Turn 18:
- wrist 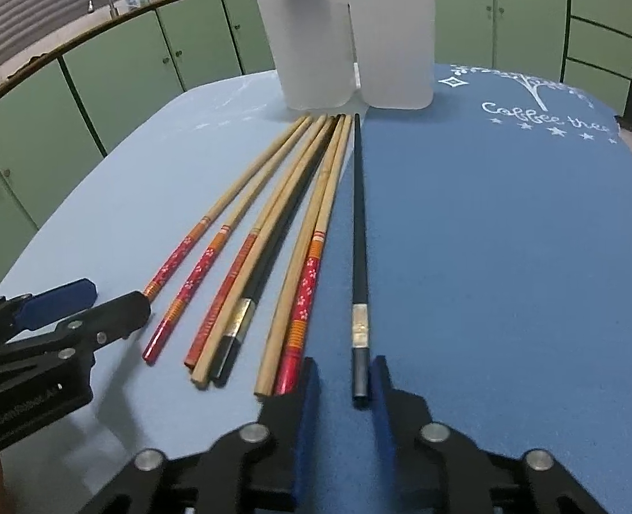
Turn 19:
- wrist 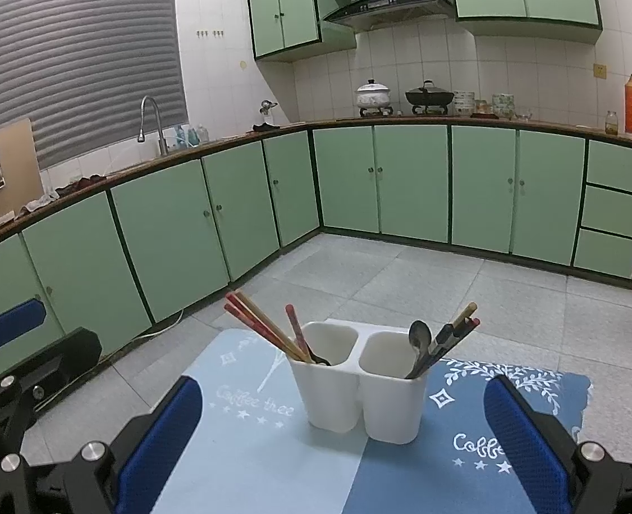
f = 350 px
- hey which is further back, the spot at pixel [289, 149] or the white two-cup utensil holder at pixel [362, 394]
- The spot at pixel [289, 149]
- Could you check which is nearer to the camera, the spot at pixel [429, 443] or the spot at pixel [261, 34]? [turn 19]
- The spot at pixel [429, 443]
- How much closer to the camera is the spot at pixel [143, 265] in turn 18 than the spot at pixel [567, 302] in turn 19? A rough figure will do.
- 111 cm
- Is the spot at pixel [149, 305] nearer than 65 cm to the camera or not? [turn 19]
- No
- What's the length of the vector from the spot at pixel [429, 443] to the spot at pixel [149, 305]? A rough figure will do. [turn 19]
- 151 cm
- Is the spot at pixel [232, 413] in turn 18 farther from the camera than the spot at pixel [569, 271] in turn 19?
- No
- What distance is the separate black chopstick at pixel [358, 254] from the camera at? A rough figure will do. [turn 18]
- 16 cm
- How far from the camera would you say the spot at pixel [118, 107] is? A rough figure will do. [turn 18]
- 124 cm
